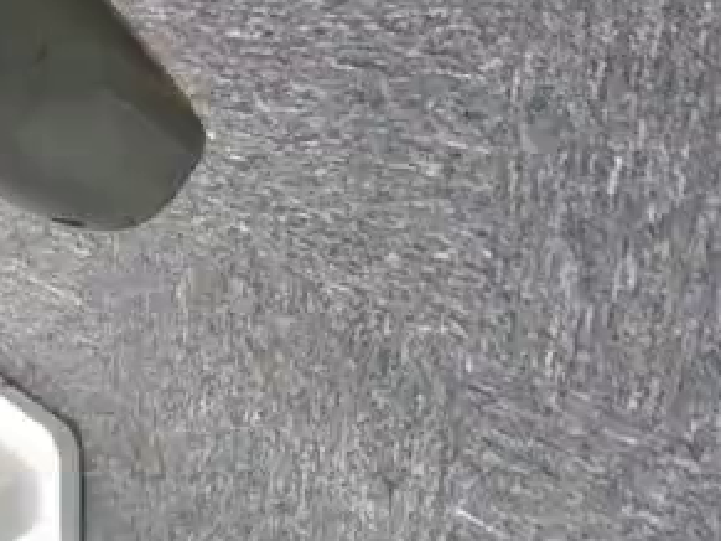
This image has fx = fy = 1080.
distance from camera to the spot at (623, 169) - 642 mm
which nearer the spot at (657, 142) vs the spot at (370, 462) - the spot at (657, 142)
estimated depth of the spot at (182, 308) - 947 mm
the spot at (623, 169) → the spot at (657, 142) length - 25 mm
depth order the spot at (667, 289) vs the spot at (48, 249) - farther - the spot at (48, 249)
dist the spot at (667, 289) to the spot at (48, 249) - 661 mm
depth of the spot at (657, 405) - 649 mm
